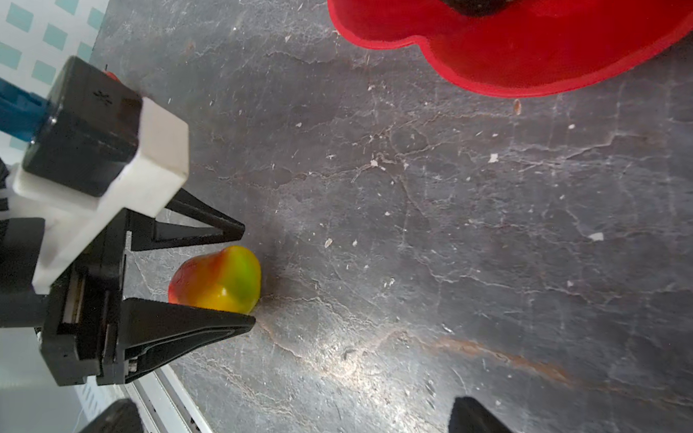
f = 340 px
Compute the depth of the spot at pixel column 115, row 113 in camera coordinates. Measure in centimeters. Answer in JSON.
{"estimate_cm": 10.6}
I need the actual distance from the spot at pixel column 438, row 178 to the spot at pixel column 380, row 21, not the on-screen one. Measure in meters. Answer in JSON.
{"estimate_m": 0.084}
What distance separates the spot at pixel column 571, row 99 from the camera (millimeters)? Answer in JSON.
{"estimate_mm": 175}
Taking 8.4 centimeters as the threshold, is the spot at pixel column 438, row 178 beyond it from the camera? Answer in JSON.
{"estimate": true}
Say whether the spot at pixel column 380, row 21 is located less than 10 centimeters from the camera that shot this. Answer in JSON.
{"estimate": false}
